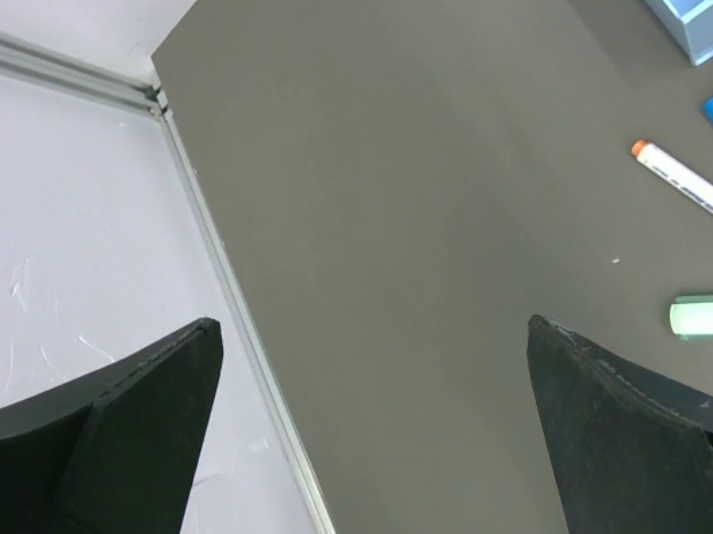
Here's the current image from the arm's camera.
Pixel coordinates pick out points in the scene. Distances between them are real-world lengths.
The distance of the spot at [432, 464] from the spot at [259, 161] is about 0.33 m.
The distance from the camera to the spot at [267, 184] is 0.53 m.
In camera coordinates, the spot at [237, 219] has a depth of 0.55 m.
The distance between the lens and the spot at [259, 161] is 0.54 m.
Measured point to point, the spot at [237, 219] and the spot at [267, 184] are 0.05 m apart.
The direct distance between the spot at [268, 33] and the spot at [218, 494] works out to 0.45 m.
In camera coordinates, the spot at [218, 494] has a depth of 0.49 m.
